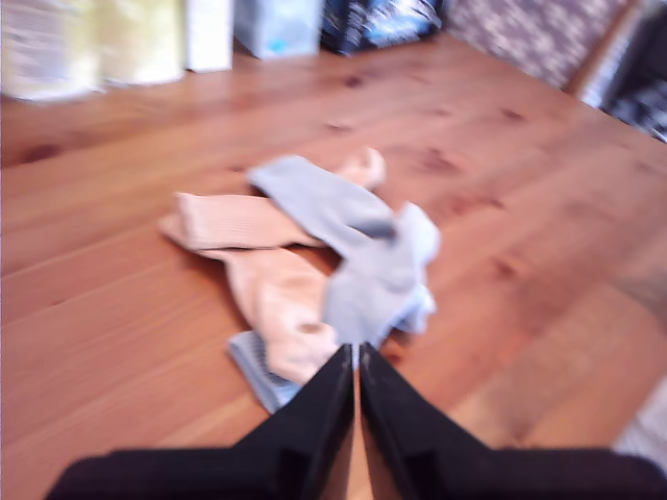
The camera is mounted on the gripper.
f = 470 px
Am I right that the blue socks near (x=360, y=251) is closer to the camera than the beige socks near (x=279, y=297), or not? no
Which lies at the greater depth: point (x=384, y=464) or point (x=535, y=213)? point (x=535, y=213)
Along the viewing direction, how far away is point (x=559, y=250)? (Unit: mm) 465 mm
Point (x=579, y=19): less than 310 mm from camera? no
